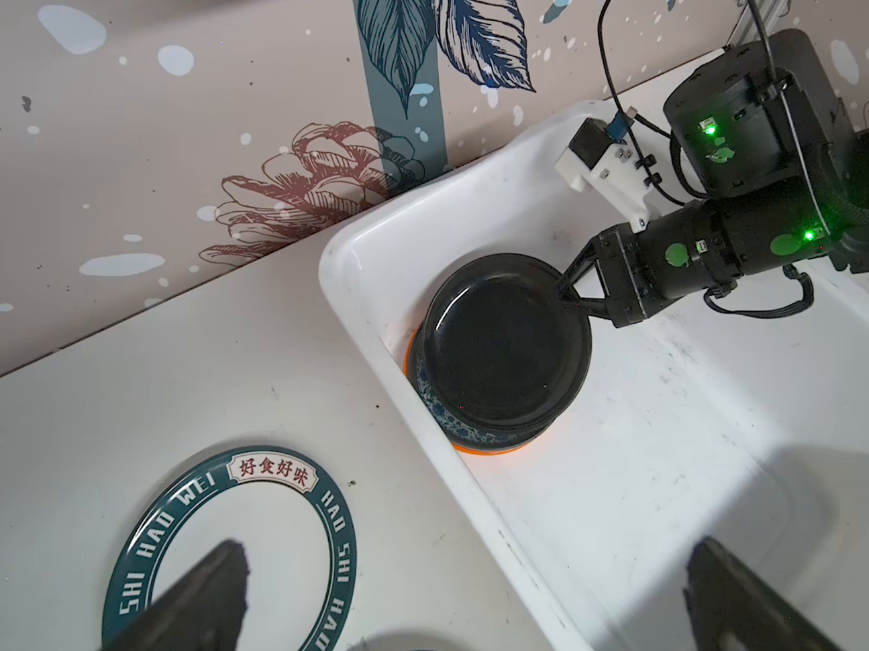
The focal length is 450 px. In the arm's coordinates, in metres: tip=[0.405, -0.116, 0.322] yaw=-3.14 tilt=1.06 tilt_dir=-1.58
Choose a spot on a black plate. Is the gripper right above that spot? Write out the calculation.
Black plate: at (501, 345)
Going straight down, the gripper lands at: (455, 609)
Gap right in the picture ≈ 0.043 m
Gap up in the picture ≈ 0.199 m
Picture right, in the arm's axes = (cos(yaw), sin(yaw)) = (cos(-3.14), sin(-3.14)) = (-1.000, -0.002)
Picture up, in the arm's axes = (-sin(yaw), cos(yaw)) = (0.002, -1.000)
Move = gap right · picture right + gap up · picture up = 0.043 · (-1.000, -0.002) + 0.199 · (0.002, -1.000) = (-0.043, -0.199) m
Target = tip + move = (0.405, -0.116) + (-0.043, -0.199) = (0.362, -0.315) m
Length of the move = √((-0.043)² + (-0.199)²) = 0.204 m
Lined up (within 0.02 m)? 0.204 ≥ 0.02, so no
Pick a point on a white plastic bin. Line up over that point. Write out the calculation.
White plastic bin: at (806, 437)
Going straight down, the gripper lands at: (455, 609)
Gap right in the picture ≈ 0.308 m
Gap up in the picture ≈ 0.116 m
Picture right, in the arm's axes = (cos(yaw), sin(yaw)) = (cos(-3.14), sin(-3.14)) = (-1.000, -0.002)
Picture up, in the arm's axes = (-sin(yaw), cos(yaw)) = (0.002, -1.000)
Move = gap right · picture right + gap up · picture up = 0.308 · (-1.000, -0.002) + 0.116 · (0.002, -1.000) = (-0.308, -0.117) m
Target = tip + move = (0.405, -0.116) + (-0.308, -0.117) = (0.097, -0.233) m
Length of the move = √((-0.308)² + (-0.117)²) = 0.329 m
Lined up to begin with (within 0.02 m)? 0.329 ≥ 0.02, so no
